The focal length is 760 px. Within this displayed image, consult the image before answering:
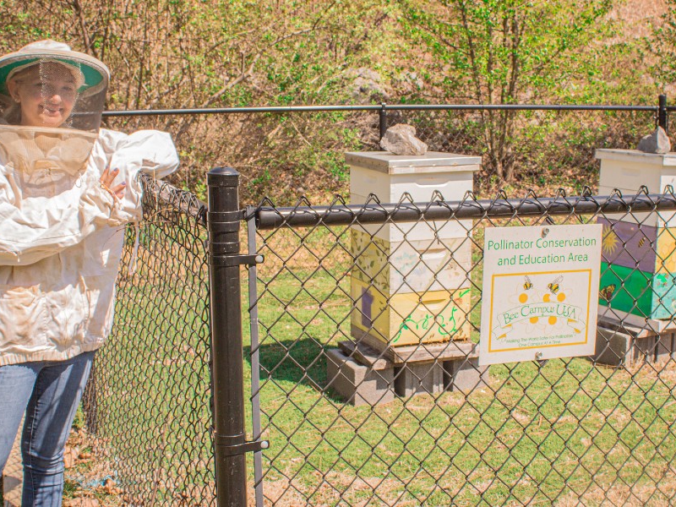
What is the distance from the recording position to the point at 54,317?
2.28 m

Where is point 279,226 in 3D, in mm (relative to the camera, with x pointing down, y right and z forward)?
(-67, -143, 1871)

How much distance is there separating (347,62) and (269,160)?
1433mm

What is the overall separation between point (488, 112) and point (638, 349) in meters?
4.11

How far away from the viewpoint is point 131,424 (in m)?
3.03

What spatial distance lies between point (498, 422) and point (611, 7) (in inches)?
239

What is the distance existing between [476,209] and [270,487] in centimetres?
184

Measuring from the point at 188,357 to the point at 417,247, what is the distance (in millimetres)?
1620

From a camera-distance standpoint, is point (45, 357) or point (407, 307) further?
point (407, 307)

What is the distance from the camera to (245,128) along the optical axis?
25.8 ft

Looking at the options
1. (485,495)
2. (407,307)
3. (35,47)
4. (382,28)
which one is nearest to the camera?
(35,47)

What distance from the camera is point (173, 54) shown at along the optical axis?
787 centimetres

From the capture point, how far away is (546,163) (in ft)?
27.4

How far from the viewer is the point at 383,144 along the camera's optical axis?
16.1 feet

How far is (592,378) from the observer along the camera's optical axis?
15.2 ft

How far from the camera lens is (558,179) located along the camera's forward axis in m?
8.33

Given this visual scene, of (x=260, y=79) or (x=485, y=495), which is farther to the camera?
(x=260, y=79)

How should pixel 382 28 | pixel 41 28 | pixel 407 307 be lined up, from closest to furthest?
pixel 407 307, pixel 41 28, pixel 382 28

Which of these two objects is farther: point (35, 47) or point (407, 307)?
point (407, 307)

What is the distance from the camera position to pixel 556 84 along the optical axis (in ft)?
27.6

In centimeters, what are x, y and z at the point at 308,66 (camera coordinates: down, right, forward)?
(-194, -31, 795)

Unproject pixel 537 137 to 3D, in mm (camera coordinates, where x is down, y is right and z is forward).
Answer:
(-1253, 2156, 8193)

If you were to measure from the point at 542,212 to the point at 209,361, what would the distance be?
1011 millimetres
